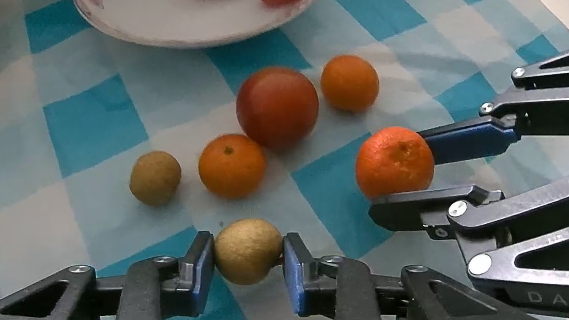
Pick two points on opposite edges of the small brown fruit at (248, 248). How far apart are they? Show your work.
True size ≈ 2.5 cm
Edges: (248, 218), (248, 285)
Size in pixels = 285 − 218 = 67 px
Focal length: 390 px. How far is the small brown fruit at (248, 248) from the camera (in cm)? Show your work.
Distance = focal length × true size ÷ size in pixels = 390 × 2.5 ÷ 67 = 14.6 cm
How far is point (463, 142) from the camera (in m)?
0.149
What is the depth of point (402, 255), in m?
0.173
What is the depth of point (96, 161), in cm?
19.5
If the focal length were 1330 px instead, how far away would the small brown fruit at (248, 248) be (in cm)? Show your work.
Distance = focal length × true size ÷ size in pixels = 1330 × 2.5 ÷ 67 = 49.6 cm
